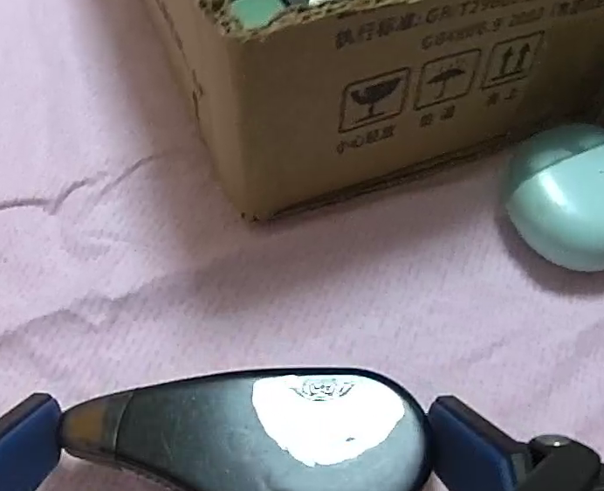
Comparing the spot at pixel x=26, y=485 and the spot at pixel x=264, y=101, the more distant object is the spot at pixel x=264, y=101.
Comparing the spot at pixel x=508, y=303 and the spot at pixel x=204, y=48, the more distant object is the spot at pixel x=508, y=303.
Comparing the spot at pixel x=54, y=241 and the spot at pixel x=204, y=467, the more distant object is the spot at pixel x=54, y=241.
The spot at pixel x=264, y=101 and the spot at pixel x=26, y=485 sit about 10.1 cm from each other.
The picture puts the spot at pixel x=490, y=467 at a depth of 11.3 cm.
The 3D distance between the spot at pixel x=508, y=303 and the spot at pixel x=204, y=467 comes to 10.4 cm.
